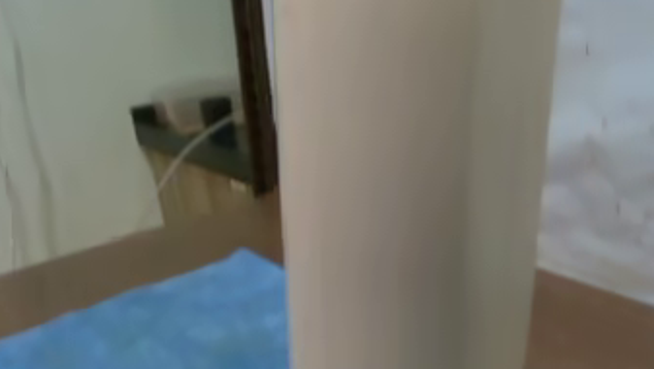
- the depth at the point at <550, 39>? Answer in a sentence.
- The camera is 6.1 centimeters from the point at <550, 39>.
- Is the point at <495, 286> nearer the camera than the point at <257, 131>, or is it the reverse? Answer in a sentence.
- The point at <495, 286> is closer.
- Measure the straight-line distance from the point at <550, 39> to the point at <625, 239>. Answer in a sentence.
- That's roughly 53.6 centimeters.
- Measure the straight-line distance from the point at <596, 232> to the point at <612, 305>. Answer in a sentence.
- My estimate is 7.0 centimeters.
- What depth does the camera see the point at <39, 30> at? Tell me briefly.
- Maybe 149.5 centimeters.
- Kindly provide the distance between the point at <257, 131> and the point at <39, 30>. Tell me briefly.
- Around 71.1 centimeters, point to point.
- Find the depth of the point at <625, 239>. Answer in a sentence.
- The depth is 53.5 centimeters.
